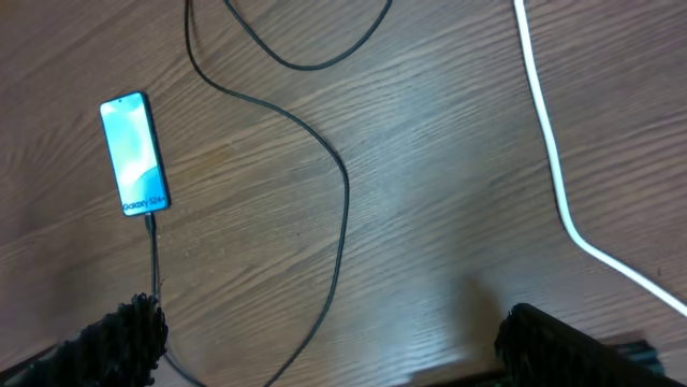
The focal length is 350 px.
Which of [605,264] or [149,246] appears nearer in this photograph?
[605,264]

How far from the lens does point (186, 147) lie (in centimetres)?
45.2

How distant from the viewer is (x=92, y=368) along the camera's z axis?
67 millimetres

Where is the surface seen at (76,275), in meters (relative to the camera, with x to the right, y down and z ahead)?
(-0.395, 0.125, 0.516)

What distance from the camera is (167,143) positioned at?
0.458m

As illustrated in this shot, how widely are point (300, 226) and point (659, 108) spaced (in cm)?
38.3

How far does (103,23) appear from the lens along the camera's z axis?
0.466 metres

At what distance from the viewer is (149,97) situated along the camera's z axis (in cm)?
45.8

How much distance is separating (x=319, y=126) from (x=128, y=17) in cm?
30.2

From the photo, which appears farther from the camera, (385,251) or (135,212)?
(135,212)

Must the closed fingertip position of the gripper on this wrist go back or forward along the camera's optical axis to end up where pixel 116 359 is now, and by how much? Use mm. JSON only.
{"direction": "back", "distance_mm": 21}

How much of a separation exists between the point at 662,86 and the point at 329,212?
1.148 ft

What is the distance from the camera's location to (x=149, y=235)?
477mm

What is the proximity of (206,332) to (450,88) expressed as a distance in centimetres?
43.5

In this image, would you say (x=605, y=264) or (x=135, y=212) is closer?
(x=605, y=264)

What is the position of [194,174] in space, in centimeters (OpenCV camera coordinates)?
(-18.9, -2.3, 45.3)

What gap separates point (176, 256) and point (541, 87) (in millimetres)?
481

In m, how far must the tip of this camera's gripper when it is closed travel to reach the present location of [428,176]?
0.307

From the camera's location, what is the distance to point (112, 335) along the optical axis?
0.073 meters

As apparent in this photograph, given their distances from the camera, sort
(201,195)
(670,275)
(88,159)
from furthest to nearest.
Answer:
1. (88,159)
2. (201,195)
3. (670,275)

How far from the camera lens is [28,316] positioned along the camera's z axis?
548 millimetres

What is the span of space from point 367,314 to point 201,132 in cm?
30.6

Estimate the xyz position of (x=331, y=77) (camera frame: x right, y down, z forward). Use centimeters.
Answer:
(-1.0, -13.0, 39.8)

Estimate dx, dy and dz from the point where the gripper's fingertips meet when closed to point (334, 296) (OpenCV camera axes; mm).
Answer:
(-7, 91, 326)

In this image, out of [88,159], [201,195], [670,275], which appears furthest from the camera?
[88,159]

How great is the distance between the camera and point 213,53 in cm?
43.1

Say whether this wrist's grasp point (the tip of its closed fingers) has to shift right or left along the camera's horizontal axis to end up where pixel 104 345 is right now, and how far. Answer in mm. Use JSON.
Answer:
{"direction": "left", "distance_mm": 48}
